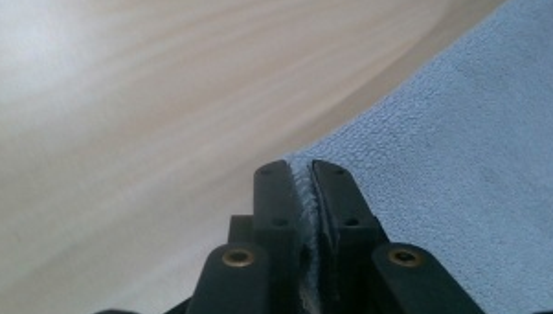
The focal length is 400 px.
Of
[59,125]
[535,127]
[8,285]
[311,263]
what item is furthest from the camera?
[535,127]

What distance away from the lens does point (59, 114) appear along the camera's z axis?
0.173 metres

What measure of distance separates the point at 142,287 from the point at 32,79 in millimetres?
113

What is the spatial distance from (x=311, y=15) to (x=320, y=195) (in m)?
0.212

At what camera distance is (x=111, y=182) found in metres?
0.160

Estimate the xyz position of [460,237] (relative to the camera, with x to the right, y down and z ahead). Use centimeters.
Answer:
(8.1, 3.6, 17.8)

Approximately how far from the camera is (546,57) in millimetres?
245

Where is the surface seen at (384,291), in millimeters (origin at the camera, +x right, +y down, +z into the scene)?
(18, 22, 66)

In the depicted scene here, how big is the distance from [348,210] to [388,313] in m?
0.026

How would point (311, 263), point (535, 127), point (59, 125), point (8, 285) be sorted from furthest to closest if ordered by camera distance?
point (535, 127) → point (59, 125) → point (8, 285) → point (311, 263)

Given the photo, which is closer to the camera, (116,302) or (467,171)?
(116,302)

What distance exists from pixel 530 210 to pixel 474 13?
218mm

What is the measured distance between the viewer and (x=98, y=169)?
16.2 centimetres

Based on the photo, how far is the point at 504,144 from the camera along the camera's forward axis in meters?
0.214

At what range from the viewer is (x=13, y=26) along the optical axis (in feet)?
0.648

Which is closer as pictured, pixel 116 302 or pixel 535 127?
pixel 116 302

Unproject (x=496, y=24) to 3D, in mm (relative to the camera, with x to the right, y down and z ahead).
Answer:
(126, -75, 233)

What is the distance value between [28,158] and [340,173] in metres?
0.125

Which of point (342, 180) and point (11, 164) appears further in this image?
point (11, 164)

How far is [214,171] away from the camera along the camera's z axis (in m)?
0.178

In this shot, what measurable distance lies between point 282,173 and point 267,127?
0.092 m

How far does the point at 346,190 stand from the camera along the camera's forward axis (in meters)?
0.096

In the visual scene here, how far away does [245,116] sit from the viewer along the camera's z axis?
0.667 feet
